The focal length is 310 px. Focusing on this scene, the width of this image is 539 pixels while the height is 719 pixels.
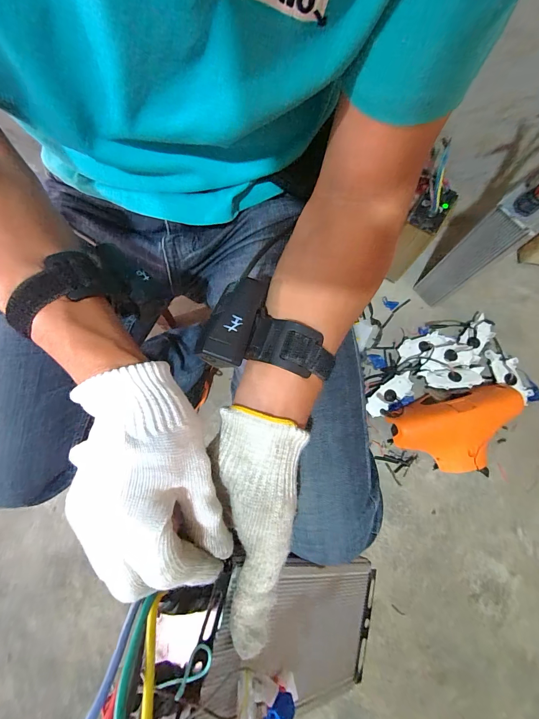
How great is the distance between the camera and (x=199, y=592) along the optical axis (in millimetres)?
222

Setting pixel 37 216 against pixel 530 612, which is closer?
pixel 37 216

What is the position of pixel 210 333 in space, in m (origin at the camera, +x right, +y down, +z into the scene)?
(-0.043, -0.019, 0.228)

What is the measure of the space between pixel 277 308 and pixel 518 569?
81.8cm

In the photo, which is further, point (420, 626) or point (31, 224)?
point (420, 626)

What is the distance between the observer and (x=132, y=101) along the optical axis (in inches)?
7.56

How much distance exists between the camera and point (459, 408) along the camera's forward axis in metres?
0.692

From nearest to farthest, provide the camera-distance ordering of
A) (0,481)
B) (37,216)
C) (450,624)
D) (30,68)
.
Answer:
1. (30,68)
2. (37,216)
3. (0,481)
4. (450,624)

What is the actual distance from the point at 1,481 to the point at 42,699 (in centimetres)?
60.8

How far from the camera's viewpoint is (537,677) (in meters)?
0.606

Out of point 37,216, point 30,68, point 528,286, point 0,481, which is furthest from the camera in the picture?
point 528,286

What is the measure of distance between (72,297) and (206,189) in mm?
157

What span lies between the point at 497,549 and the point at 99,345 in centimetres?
88.7

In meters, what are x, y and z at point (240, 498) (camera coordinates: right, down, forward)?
(-0.021, 0.097, 0.221)

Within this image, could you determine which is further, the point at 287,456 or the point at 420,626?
the point at 420,626

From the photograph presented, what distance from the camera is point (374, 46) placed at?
0.549 ft

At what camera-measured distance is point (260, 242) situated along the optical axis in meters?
0.315

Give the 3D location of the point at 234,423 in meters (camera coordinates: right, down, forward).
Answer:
(-0.027, 0.048, 0.236)

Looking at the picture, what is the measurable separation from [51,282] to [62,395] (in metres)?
0.198

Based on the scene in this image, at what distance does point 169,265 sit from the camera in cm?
32.2

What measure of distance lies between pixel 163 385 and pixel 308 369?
10.4cm

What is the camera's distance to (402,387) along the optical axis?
29.90 inches

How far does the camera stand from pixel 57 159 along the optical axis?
0.291m
